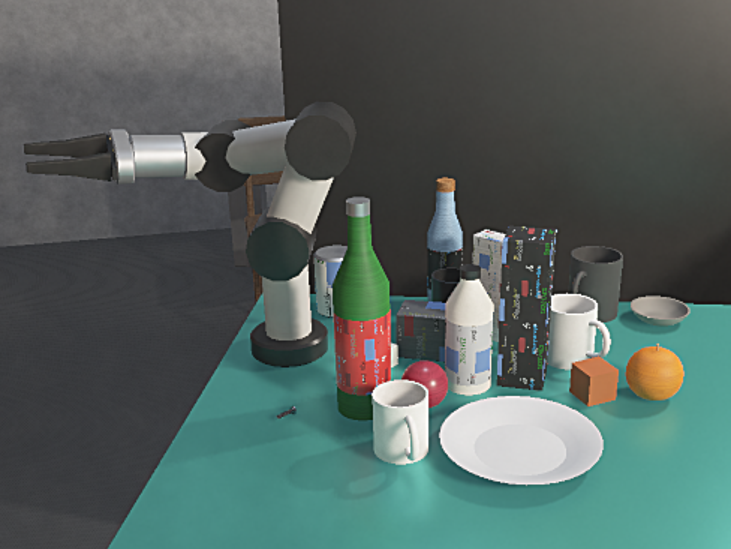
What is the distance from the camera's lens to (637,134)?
172.5 cm

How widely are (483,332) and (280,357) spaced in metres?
0.32

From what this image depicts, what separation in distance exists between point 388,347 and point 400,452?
155 mm

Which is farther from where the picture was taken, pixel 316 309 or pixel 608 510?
pixel 316 309

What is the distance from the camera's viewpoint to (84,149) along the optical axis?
4.352 feet

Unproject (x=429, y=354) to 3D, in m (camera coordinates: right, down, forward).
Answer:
(0.099, 0.125, 1.322)

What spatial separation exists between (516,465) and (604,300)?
0.47m

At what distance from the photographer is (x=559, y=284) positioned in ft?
6.12

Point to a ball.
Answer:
(429, 378)

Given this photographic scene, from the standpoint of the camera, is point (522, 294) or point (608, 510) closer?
point (608, 510)

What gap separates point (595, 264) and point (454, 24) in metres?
0.60

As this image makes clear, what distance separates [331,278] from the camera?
1.45 m

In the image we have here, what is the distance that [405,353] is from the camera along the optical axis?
1.33m

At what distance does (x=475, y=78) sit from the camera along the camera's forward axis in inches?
68.04

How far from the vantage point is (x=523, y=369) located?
1222 millimetres

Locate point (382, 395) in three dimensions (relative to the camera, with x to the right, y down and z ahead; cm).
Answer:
(2.2, 15.6, 109.8)

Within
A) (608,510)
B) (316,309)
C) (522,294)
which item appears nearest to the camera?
(608,510)

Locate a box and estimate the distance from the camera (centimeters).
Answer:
[525, 306], 118.6 centimeters

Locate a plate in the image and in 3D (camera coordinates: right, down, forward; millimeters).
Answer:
(522, 440), at (205, 217, 1101)

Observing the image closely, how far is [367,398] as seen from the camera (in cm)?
115.5

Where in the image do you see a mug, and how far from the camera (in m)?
[596,278], 1.406 m
